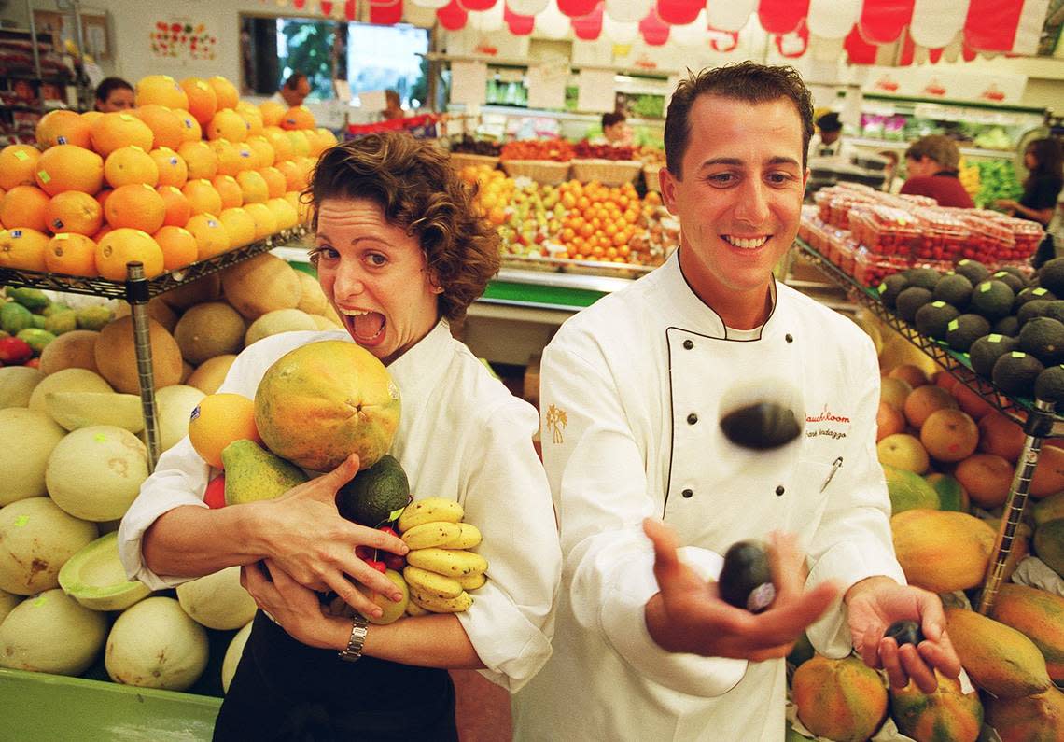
Q1. I'm curious how long the bunch of bananas is. Round it.
A1. 0.11 metres

Q2. Report the depth value at the avocado seen at (761, 426). Round it.
A2. 0.96 metres

Q3. Looking at the papaya seen at (942, 548), how wide is it? Round it.
A3. 0.13 metres

Q4. Is the yellow banana seen at (448, 561)'s width under 0.014 metres? (Y/N)
A4. N

Q5. In this image, is the honeydew melon seen at (100, 577) narrower than 0.07 metres? (Y/N)
A5. N

Q6. The avocado seen at (761, 426) width? Round it.
A6. 0.06 metres

Q7. Does the orange fruit seen at (221, 425) measure wider than 0.2 metres across? (Y/N)
A7. N

